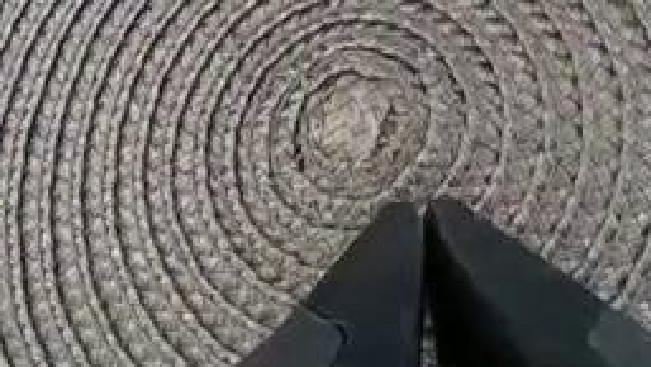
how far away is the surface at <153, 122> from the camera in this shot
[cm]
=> 12.0 centimeters.
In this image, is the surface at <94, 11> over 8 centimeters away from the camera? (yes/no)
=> yes
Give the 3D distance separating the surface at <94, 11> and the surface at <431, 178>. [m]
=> About 0.060 meters apart.
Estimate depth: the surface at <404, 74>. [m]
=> 0.111 meters.
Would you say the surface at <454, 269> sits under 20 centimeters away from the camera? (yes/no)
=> yes
